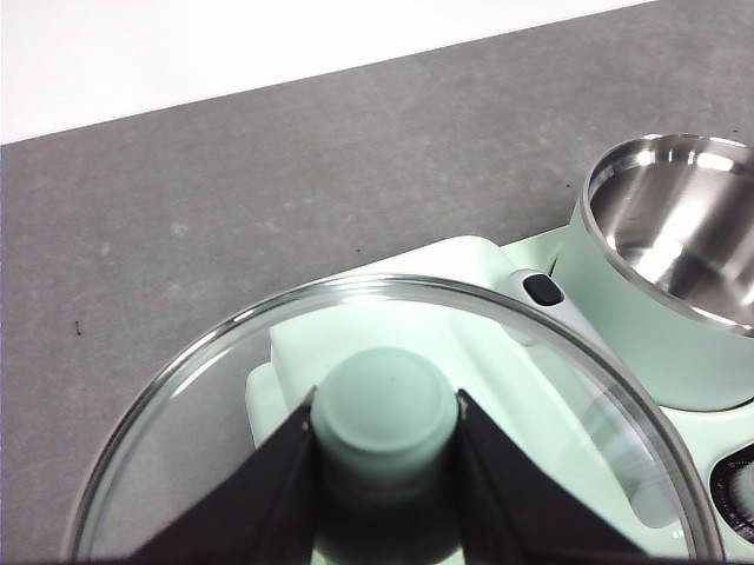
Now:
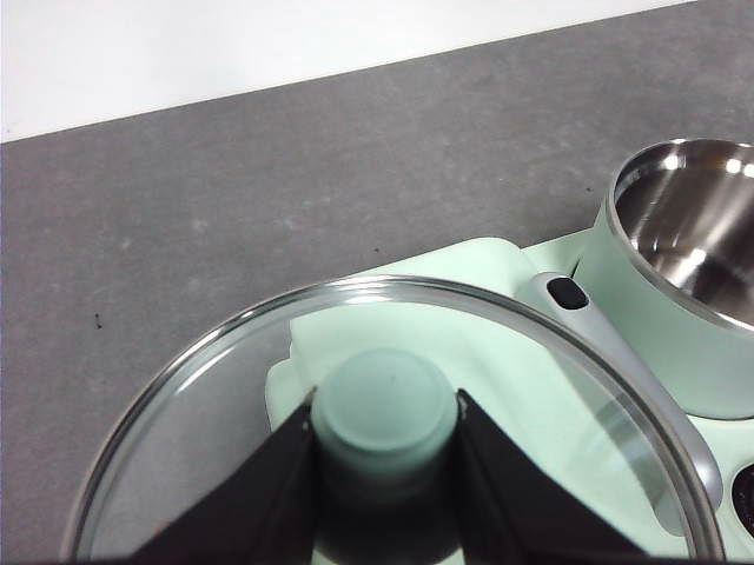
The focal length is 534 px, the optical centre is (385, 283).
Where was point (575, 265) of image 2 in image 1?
[553, 262]
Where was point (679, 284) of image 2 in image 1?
[655, 279]
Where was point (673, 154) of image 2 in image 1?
[645, 150]
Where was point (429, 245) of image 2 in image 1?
[411, 245]
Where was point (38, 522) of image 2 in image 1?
[19, 531]
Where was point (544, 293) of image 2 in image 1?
[521, 290]
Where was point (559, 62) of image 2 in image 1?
[538, 61]
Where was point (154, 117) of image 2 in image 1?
[133, 121]
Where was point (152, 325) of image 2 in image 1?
[132, 331]
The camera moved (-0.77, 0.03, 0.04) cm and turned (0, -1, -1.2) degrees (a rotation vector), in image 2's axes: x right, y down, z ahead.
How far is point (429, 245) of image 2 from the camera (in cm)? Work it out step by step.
Same point in image 1: (411, 245)
Lens distortion: small
With the camera's turn undone = (411, 245) rotated by (0, 1, 1.2) degrees = (421, 246)
Parallax in x = 421 - 429 = -8 px, too small to triangulate
Depth ≈ 47.8 cm
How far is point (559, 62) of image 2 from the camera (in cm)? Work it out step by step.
Same point in image 1: (538, 61)
Lens distortion: small
With the camera's turn undone = (538, 61) rotated by (0, 1, 1.2) degrees = (553, 63)
Parallax in x = 553 - 559 = -6 px, too small to triangulate
Depth ≈ 67.5 cm
